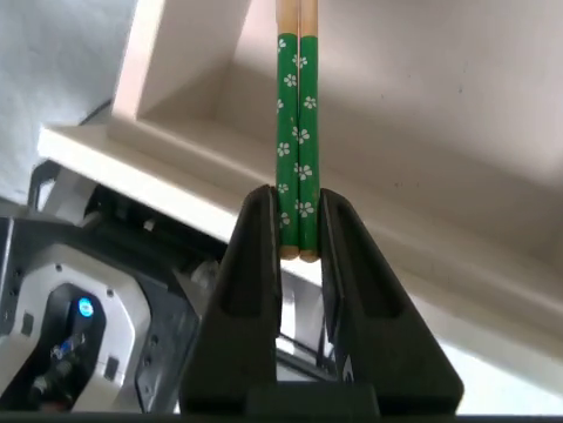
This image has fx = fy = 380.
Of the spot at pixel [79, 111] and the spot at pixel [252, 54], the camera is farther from the spot at pixel [79, 111].
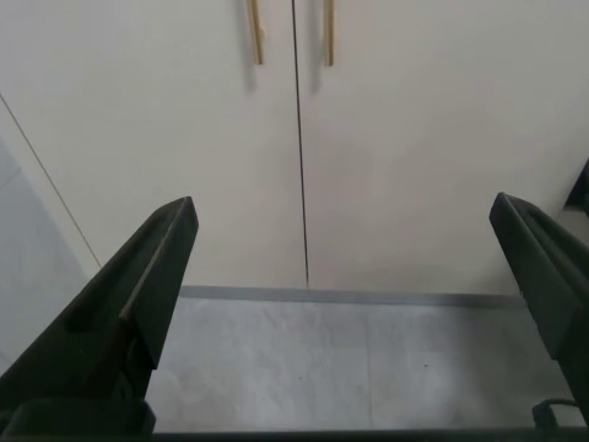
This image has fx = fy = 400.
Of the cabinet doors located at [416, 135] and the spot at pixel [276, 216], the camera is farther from the spot at pixel [276, 216].
